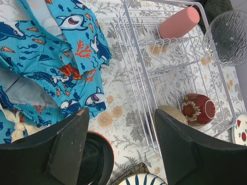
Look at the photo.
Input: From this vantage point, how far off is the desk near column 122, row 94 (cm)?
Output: 45.5
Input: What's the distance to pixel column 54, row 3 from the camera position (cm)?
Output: 37.2
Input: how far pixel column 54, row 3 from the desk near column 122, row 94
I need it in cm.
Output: 27.5
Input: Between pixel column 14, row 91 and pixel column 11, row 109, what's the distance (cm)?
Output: 3.8
